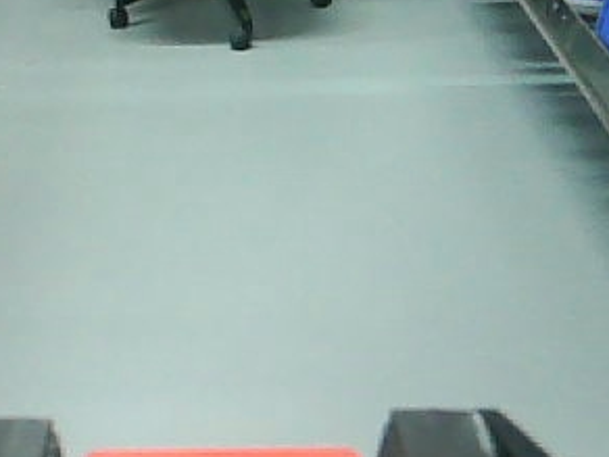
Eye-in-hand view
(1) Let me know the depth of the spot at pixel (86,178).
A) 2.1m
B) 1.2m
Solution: A) 2.1m
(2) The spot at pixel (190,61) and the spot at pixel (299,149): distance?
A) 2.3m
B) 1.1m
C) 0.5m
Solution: C) 0.5m
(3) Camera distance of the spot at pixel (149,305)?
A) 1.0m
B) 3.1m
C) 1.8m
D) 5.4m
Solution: C) 1.8m
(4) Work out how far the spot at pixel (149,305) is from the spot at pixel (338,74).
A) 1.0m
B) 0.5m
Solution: A) 1.0m
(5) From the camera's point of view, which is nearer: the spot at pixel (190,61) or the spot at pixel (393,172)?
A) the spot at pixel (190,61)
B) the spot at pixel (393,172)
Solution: B) the spot at pixel (393,172)
